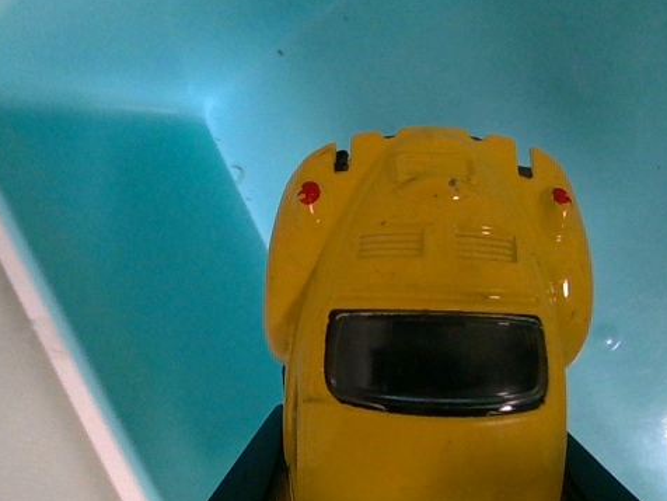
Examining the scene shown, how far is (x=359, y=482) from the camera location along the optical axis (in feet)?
0.218

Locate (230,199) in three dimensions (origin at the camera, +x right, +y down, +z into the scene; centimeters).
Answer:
(-4.5, -2.2, 24.7)

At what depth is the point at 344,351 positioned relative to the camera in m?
0.067

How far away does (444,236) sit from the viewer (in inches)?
2.77

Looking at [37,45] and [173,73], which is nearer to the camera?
[37,45]

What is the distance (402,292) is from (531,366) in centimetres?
1.8

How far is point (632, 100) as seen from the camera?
186mm

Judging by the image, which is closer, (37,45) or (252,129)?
(37,45)

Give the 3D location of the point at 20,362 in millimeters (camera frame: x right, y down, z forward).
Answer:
(-178, 64, 317)

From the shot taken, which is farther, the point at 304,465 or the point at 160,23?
the point at 160,23

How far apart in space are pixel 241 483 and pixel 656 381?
0.179 m

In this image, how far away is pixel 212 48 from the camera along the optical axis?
220mm

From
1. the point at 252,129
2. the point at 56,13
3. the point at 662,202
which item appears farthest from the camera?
the point at 252,129

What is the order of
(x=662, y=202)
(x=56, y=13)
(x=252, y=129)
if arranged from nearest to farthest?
(x=56, y=13), (x=662, y=202), (x=252, y=129)

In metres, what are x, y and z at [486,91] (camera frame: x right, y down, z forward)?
(0.055, -0.056, 0.203)

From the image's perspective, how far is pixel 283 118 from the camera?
234 mm

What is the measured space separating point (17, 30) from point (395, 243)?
0.134 metres

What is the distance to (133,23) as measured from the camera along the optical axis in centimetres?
17.6

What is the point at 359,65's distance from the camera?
0.218 meters

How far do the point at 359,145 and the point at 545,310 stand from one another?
34mm

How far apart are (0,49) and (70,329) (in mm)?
78

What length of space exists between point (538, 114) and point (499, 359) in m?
0.155

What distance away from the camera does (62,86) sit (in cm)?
18.8
